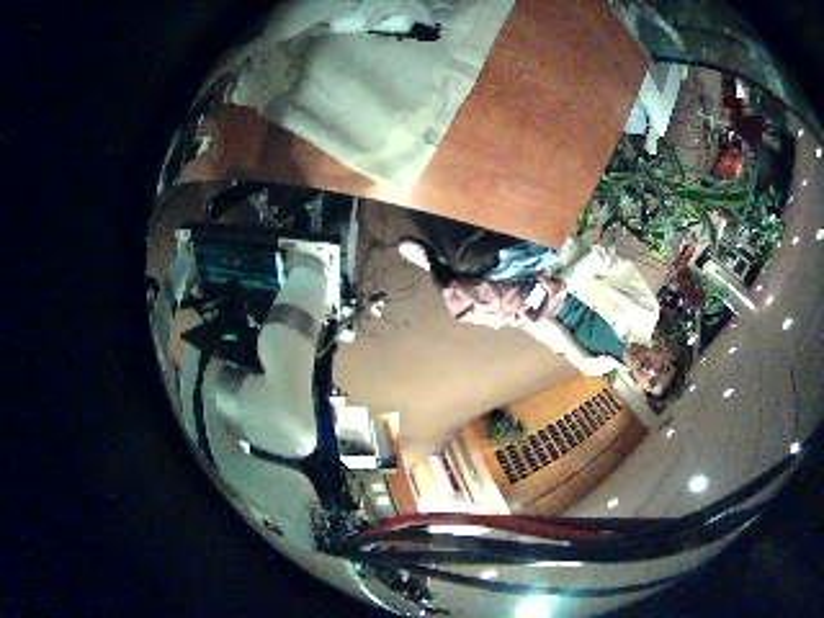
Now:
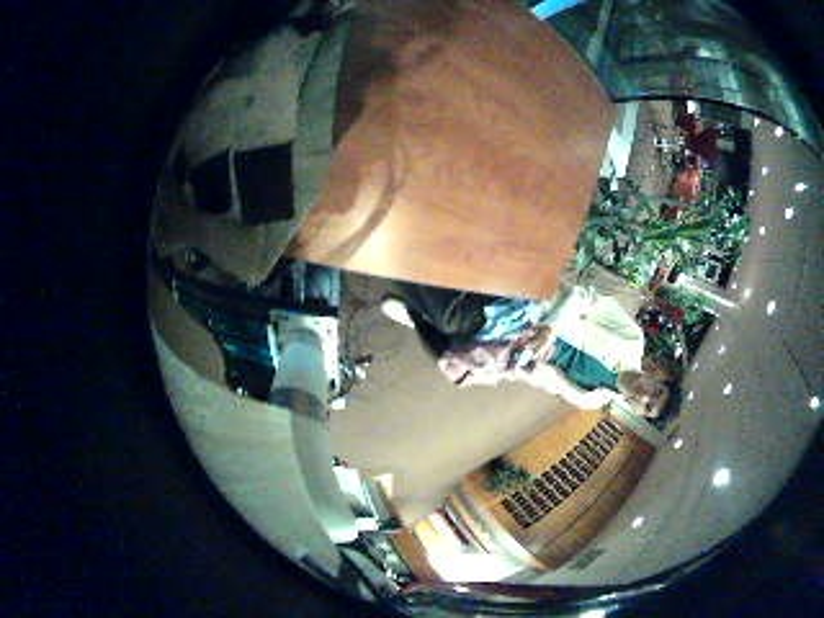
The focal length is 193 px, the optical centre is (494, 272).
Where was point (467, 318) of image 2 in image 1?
[480, 258]
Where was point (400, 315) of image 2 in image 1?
[417, 257]
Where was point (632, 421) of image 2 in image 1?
[631, 396]
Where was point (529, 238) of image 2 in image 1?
[539, 172]
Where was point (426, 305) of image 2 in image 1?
[441, 243]
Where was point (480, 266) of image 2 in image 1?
[481, 196]
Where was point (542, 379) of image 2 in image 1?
[546, 334]
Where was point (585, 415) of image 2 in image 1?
[587, 381]
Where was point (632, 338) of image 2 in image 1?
[646, 309]
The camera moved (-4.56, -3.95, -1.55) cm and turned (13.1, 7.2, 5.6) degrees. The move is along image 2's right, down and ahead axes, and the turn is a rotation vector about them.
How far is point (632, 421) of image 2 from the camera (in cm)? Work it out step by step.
Match in image 1: (631, 396)
Lens distortion: too large to triangulate
Estimated depth ≈ 328.9 cm
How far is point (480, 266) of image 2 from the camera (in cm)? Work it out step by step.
Match in image 1: (481, 196)
Lens distortion: small
With the camera's turn undone = (481, 196) rotated by (-13.1, -7.2, -5.6) degrees = (453, 245)
Disparity in x = 453 − 480 = -27 px
Pixels from centre = 453 − 494 = -41 px
Depth = (focal length × move right − pixels from centre × move ahead) / disparity = (193 × (-4.56) − (-41) × (-1.55)) / (-27) = (-880.08 − 63.55) / (-27) = -943.63 / (-27) = 34.9 cm
